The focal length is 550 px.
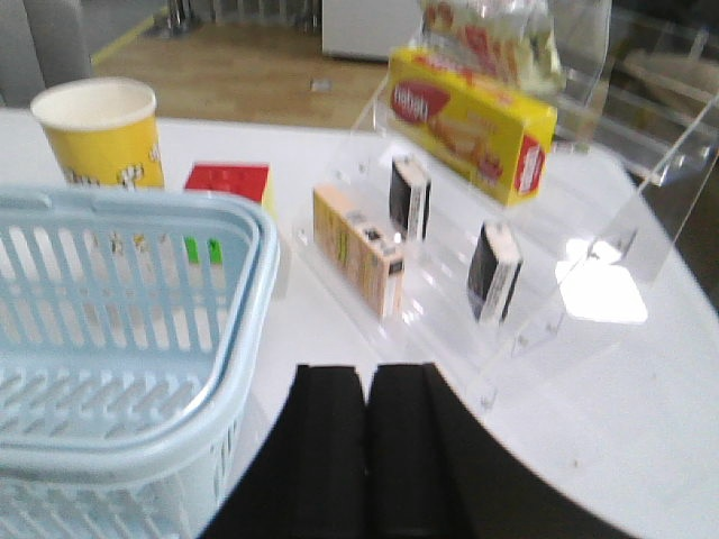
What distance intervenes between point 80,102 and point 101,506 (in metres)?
0.440

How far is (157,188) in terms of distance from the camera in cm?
62.3

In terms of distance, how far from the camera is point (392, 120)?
0.602 m

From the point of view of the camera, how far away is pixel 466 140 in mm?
505

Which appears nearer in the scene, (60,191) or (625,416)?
(60,191)

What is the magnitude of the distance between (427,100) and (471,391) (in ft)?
0.912

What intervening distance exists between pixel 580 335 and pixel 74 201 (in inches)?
19.27

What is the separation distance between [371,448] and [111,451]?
0.674 ft

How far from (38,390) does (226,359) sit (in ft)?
0.940

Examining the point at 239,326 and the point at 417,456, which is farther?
the point at 239,326

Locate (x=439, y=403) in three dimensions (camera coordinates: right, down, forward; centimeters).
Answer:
(1.5, 2.6, 9.7)

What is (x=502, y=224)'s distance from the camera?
0.465 meters

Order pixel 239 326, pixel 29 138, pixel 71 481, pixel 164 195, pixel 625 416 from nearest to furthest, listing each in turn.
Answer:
1. pixel 71 481
2. pixel 239 326
3. pixel 164 195
4. pixel 625 416
5. pixel 29 138

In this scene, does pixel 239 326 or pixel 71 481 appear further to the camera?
pixel 239 326

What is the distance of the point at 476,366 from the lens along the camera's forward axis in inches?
21.32

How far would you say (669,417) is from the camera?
502mm

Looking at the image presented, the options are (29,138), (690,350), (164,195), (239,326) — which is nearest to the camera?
(239,326)

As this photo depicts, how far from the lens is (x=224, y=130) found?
91.0 centimetres

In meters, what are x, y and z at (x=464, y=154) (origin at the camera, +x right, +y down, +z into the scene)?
(0.101, -0.095, 0.515)

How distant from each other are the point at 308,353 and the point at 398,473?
0.468m

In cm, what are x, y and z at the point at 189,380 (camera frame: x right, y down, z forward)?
(-15.1, 11.2, 50.3)

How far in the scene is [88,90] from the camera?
0.603m

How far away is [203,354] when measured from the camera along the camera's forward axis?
502 millimetres
